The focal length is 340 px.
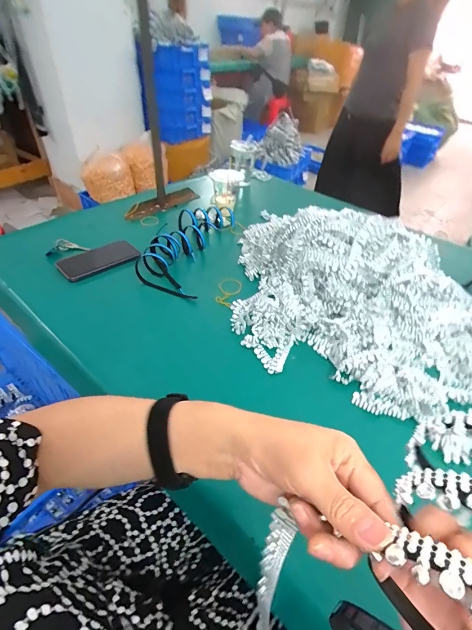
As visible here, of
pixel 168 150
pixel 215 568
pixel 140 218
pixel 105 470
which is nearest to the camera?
pixel 105 470

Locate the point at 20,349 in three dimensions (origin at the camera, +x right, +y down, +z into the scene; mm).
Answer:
(-822, 132, 1287)

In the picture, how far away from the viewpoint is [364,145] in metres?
1.795

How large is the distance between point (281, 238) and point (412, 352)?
1.064ft

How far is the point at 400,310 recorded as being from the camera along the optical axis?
2.033ft

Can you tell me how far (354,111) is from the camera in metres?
1.775

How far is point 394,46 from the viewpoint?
1.550 meters

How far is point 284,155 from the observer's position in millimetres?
2465

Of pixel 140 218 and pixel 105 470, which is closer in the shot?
pixel 105 470

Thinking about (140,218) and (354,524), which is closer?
(354,524)

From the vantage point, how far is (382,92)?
1683mm

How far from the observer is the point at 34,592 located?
0.207 metres

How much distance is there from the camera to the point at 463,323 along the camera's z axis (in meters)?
0.614

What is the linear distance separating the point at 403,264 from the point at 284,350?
27.4 centimetres

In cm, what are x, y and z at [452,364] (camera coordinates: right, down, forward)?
(36.4, 8.3, 56.9)

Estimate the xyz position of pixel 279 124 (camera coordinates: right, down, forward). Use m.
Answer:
(0.328, -1.427, 2.533)

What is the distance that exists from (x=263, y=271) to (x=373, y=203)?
4.679 feet

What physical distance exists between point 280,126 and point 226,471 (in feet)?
9.052

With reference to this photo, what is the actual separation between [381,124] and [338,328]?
1634mm

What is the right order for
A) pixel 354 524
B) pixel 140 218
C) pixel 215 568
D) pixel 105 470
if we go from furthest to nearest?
pixel 140 218 → pixel 215 568 → pixel 105 470 → pixel 354 524

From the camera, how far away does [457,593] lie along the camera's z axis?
15.4 centimetres

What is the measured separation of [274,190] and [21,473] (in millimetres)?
1099

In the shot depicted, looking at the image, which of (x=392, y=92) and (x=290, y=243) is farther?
(x=392, y=92)
